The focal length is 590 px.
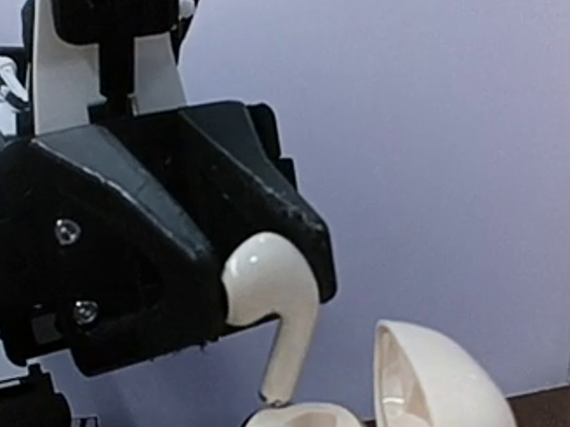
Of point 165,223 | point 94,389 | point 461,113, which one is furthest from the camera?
point 461,113

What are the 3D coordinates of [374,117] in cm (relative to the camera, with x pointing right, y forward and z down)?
(11.0, 71.9, -12.0)

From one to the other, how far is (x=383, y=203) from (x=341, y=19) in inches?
9.25

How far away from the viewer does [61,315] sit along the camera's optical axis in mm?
143

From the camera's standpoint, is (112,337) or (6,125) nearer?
(112,337)

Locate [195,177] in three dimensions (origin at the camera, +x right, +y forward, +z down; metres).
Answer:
(-0.024, 0.160, -0.010)

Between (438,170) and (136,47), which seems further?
(438,170)

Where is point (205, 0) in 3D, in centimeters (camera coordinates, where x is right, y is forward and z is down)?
(-9.3, 66.2, -25.1)

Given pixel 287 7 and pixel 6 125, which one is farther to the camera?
pixel 287 7

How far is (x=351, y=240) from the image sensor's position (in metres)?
0.73

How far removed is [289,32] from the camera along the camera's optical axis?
68.6 cm

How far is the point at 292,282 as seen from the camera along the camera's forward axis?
3.96 inches

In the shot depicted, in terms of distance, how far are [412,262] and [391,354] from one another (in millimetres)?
670

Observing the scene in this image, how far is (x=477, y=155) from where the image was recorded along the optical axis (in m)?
0.76

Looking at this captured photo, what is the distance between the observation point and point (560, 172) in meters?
0.79

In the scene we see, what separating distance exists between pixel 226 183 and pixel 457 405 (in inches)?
3.17

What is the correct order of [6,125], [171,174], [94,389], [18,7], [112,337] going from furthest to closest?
[94,389] > [18,7] > [6,125] > [171,174] > [112,337]

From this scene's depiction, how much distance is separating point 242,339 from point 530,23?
1.908 ft

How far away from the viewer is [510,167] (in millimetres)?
767

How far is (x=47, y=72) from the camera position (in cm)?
16.7

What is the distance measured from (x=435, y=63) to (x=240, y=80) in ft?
0.83

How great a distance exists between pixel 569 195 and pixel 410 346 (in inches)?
32.01

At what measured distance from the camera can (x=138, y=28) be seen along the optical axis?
0.16 m
